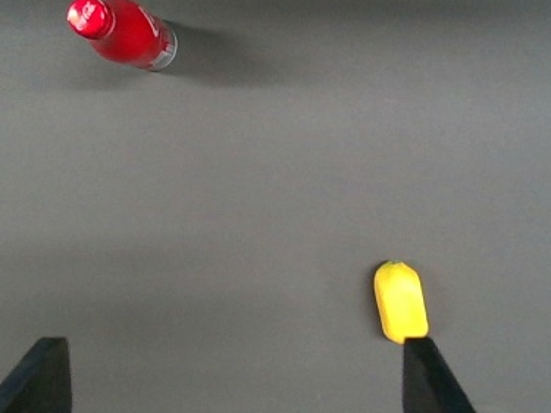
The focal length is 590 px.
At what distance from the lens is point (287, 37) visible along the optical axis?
1.918 ft

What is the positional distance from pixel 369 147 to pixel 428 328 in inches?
7.85

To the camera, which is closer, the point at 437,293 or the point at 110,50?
the point at 110,50

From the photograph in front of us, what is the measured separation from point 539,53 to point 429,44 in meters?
0.112

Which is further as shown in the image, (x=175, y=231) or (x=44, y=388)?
(x=175, y=231)

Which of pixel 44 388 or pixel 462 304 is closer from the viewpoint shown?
pixel 44 388

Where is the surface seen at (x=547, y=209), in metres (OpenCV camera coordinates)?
(0.285, 0.002, 0.621)

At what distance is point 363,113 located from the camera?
0.600 m

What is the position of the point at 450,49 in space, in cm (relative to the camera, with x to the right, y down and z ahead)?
(17.9, -16.1, 58.8)

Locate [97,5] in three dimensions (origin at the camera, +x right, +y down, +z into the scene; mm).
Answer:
(-126, -143, 401)

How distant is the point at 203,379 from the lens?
660mm

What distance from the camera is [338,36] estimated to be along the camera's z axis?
1.919ft

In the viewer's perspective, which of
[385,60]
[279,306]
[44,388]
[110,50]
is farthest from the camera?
[279,306]

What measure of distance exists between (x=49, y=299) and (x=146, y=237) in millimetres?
126

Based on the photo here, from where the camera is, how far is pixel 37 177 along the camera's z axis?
0.613 metres

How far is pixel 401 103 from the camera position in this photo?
59.8 cm

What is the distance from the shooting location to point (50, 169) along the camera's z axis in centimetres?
61.1

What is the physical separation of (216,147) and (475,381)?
378mm

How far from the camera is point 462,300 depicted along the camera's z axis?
2.098 ft

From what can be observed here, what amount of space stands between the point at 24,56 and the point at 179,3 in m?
0.171

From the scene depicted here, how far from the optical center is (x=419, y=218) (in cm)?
62.1

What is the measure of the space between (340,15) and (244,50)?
0.104 meters

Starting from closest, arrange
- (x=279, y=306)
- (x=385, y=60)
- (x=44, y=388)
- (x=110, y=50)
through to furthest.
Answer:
(x=44, y=388), (x=110, y=50), (x=385, y=60), (x=279, y=306)
